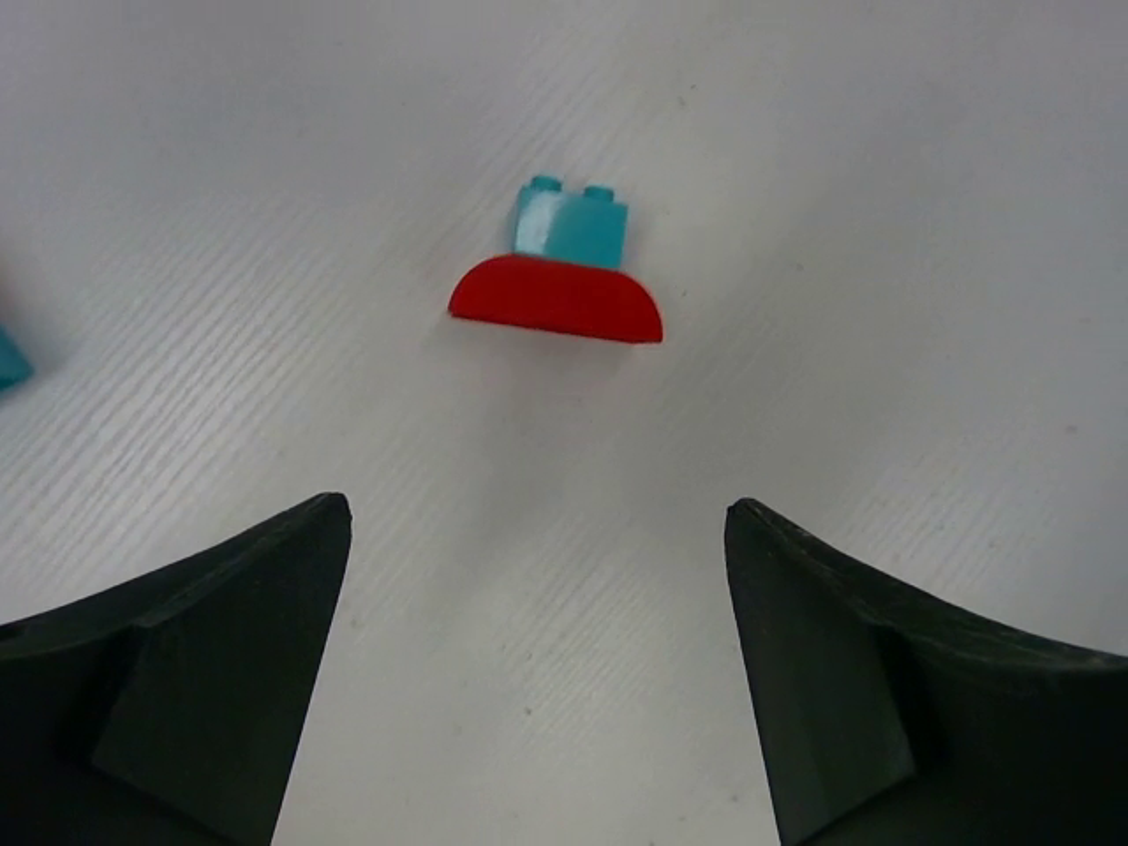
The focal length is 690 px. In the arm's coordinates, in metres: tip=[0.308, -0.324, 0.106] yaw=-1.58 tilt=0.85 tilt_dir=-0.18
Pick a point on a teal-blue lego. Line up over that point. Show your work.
Teal-blue lego: pixel (561, 228)
Where the gripper would land: (494, 472)
Gap right in the picture ≈ 0.015 m
Gap up in the picture ≈ 0.072 m
Picture right, in the arm's axes = (cos(yaw), sin(yaw)) = (cos(-1.58), sin(-1.58)) = (-0.009, -1.000)
Picture up, in the arm's axes = (-sin(yaw), cos(yaw)) = (1.000, -0.009)
Move = gap right * picture right + gap up * picture up = 0.015 * (-0.009, -1.000) + 0.072 * (1.000, -0.009) = (0.072, -0.016) m
Goal = tip + move = (0.308, -0.324) + (0.072, -0.016) = (0.380, -0.340) m
Length of the move = sqrt(0.072^2 + (-0.016)^2) = 0.074 m
Already lined up (within 0.02 m)? 0.074 >= 0.02, so no
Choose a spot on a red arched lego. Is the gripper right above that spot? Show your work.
Red arched lego: pixel (526, 291)
Where the gripper would land: (494, 472)
Gap right in the picture ≈ 0.006 m
Gap up in the picture ≈ 0.054 m
Picture right, in the arm's axes = (cos(yaw), sin(yaw)) = (cos(-1.58), sin(-1.58)) = (-0.009, -1.000)
Picture up, in the arm's axes = (-sin(yaw), cos(yaw)) = (1.000, -0.009)
Move = gap right * picture right + gap up * picture up = 0.006 * (-0.009, -1.000) + 0.054 * (1.000, -0.009) = (0.054, -0.006) m
Goal = tip + move = (0.308, -0.324) + (0.054, -0.006) = (0.362, -0.330) m
Length of the move = sqrt(0.054^2 + (-0.006)^2) = 0.054 m
Lined up (within 0.02 m)? 0.054 >= 0.02, so no
